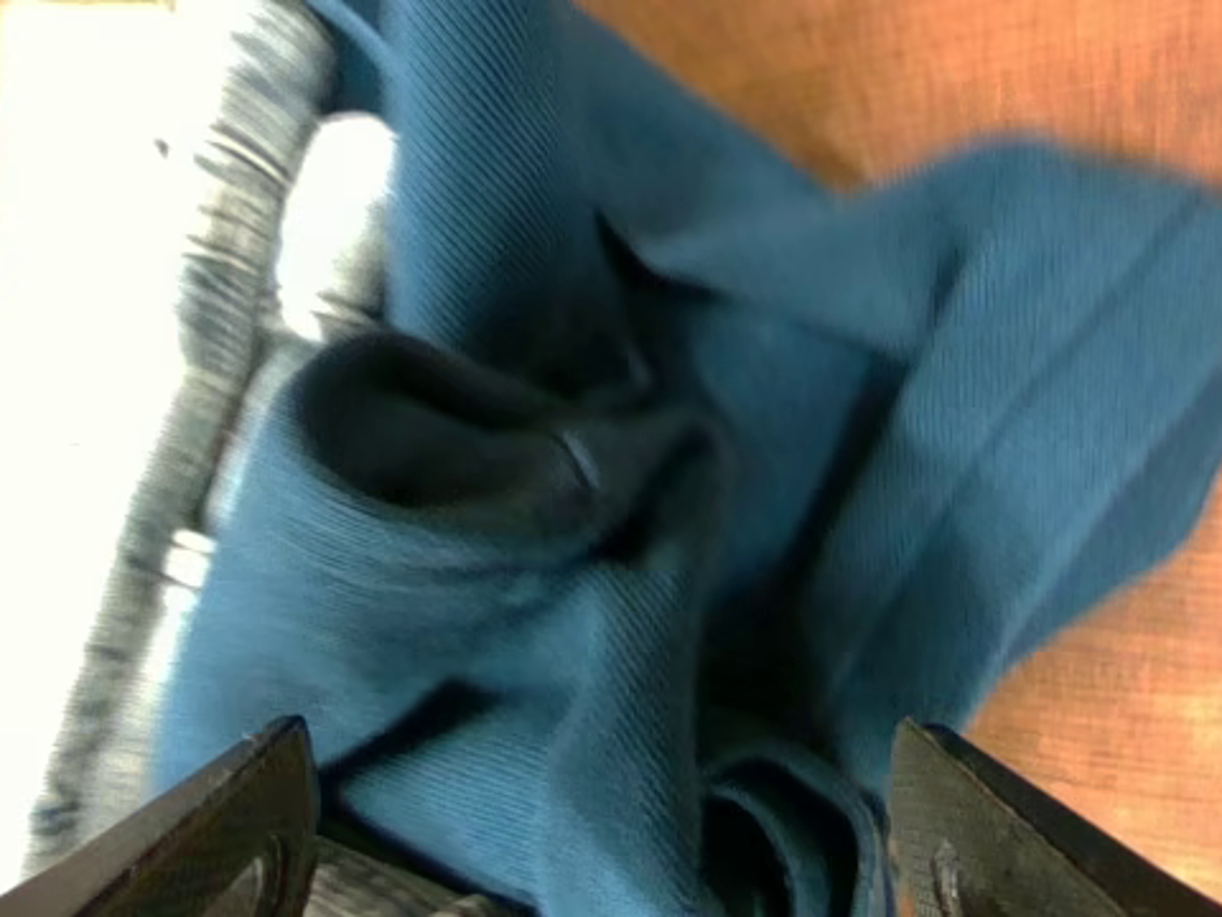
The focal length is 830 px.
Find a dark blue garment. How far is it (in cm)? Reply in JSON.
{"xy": [767, 434], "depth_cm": 15.5}
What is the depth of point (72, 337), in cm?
18.3
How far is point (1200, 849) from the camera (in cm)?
13.2
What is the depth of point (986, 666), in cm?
13.3
